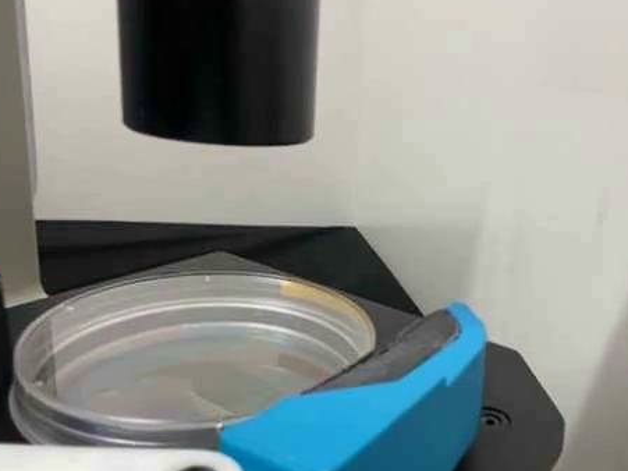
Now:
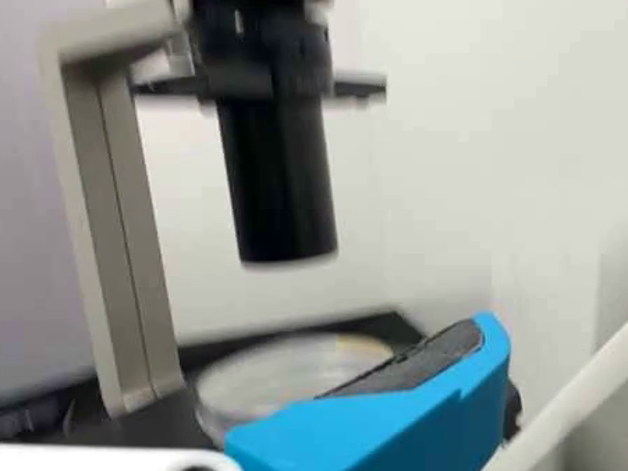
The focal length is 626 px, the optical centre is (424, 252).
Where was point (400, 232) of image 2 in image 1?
[375, 140]
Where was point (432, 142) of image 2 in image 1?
[437, 35]
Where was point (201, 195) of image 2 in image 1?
hidden
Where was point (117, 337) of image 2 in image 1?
out of view
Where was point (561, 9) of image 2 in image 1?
out of view
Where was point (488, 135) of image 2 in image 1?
[519, 35]
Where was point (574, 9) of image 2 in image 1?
out of view
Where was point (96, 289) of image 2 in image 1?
out of view
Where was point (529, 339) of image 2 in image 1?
[521, 300]
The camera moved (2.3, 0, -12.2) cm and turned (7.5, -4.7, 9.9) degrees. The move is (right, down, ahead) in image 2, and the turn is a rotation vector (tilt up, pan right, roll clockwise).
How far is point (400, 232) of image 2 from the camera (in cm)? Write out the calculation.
In image 1: (375, 140)
Lens distortion: small
Corrected for the turn = (375, 140) rotated by (-7.5, 4.7, -9.9) degrees = (415, 228)
Disparity in x = 415 − 400 = 15 px
Pixels from centre = 415 − 424 = -9 px
Depth = (focal length × move right − pixels from centre × move ahead) ÷ disparity = (626 × 2.3 − (-9) × (-12.2)) ÷ 15 = (1439.8 − 109.8) ÷ 15 = 1330 ÷ 15 = 88.7 cm
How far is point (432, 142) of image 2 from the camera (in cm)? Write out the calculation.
In image 1: (437, 35)
Lens distortion: small
Corrected for the turn = (437, 35) rotated by (-7.5, 4.7, -9.9) degrees = (458, 119)
Disparity in x = 458 − 432 = 26 px
Pixels from centre = 458 − 424 = 34 px
Depth = (focal length × move right − pixels from centre × move ahead) ÷ disparity = (626 × 2.3 − 34 × (-12.2)) ÷ 26 = (1439.8 − (-414.8)) ÷ 26 = 1854.6 ÷ 26 = 71.3 cm
